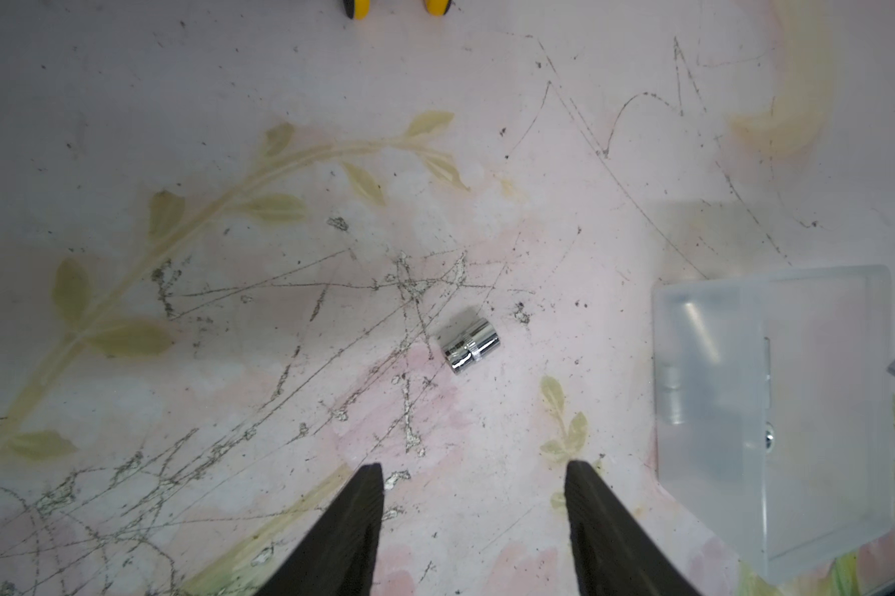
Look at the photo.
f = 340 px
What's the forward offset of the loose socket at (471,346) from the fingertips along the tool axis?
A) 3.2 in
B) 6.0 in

A)

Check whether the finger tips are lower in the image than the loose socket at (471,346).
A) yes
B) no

A)

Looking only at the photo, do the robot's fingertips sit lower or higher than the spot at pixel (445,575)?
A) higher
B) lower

A)

